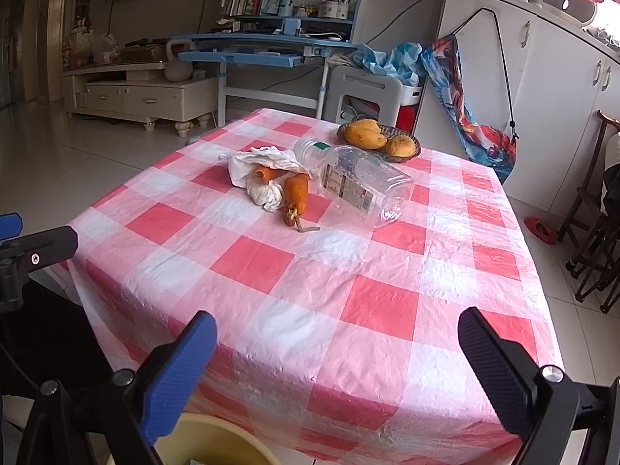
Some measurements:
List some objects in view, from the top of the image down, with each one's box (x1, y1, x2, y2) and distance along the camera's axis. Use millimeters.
blue desk: [173, 33, 357, 127], 1028 mm
gray plastic stool: [323, 66, 403, 127], 1134 mm
yellow mango: [345, 123, 387, 150], 468 mm
yellow mango: [385, 134, 416, 157], 467 mm
clear plastic jar: [294, 137, 414, 227], 292 mm
white crumpled tissue: [219, 146, 307, 212], 313 mm
orange carrot: [253, 165, 286, 183], 313 mm
orange carrot: [284, 173, 319, 232], 314 mm

